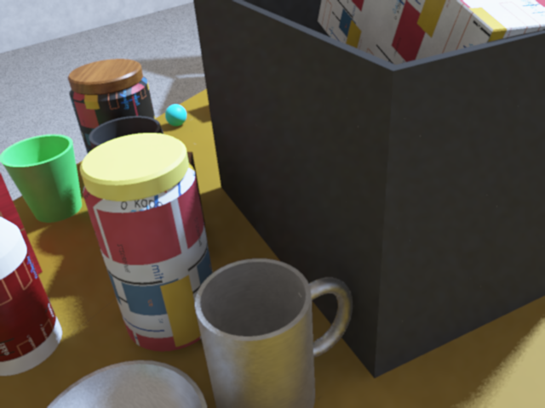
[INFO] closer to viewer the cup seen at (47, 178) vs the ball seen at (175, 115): the cup
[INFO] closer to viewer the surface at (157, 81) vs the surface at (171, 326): the surface at (171, 326)
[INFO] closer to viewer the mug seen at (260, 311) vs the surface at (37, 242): the mug seen at (260, 311)
